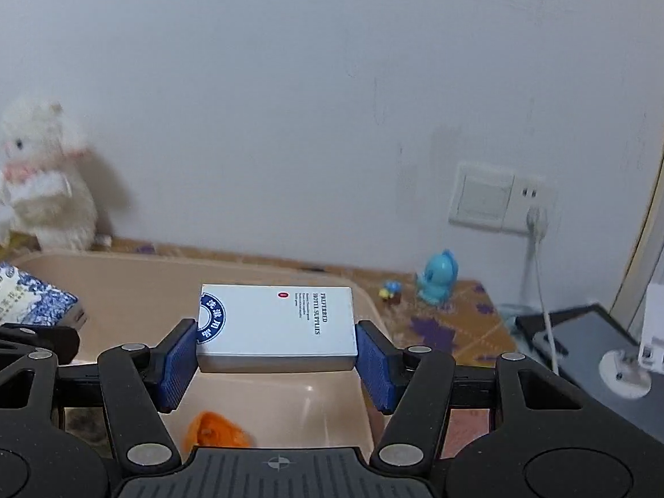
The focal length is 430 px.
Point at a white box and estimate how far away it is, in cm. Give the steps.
Location: (280, 325)
Edges: (276, 372), (277, 285)
Size in pixels = sqrt((277 - 276)^2 + (372 - 285)^2) = 87 px
True size: about 3.0 cm
Distance = focal length * true size / size in pixels = 430 * 3.0 / 87 = 14.8 cm
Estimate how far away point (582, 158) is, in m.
0.519
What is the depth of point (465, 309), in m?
0.528
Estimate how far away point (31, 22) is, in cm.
50.2
